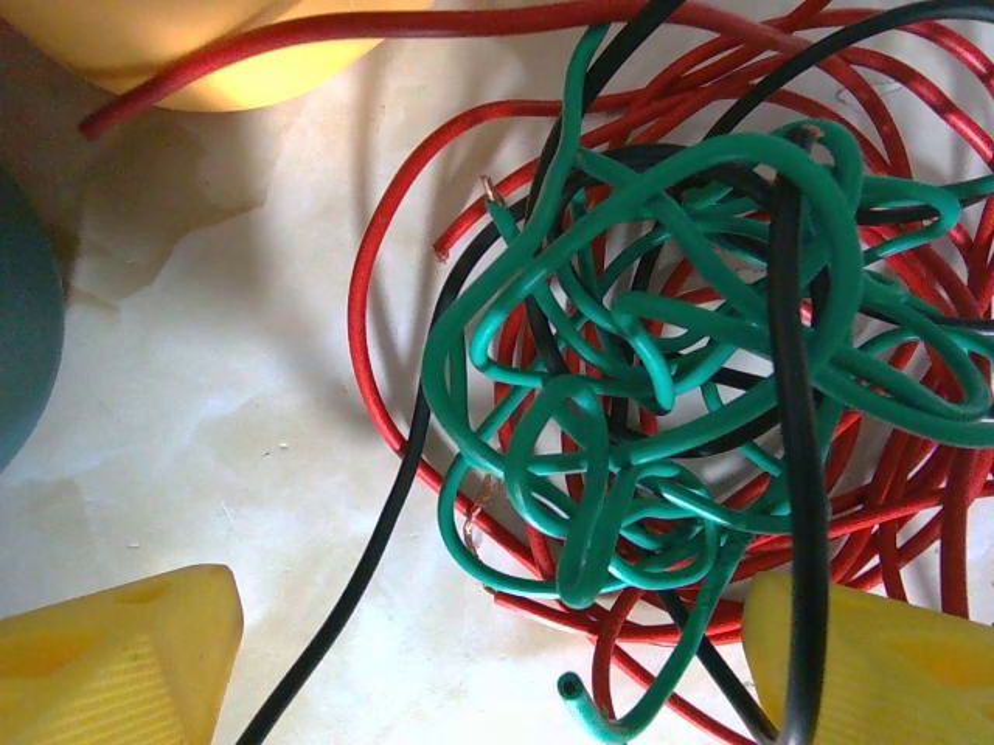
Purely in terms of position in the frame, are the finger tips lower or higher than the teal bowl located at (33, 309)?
lower

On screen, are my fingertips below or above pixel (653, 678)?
above

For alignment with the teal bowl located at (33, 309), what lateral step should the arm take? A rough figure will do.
left: 0.08 m

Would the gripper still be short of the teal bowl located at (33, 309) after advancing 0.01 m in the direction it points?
yes

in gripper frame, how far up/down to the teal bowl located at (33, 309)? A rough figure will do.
up: 0.04 m

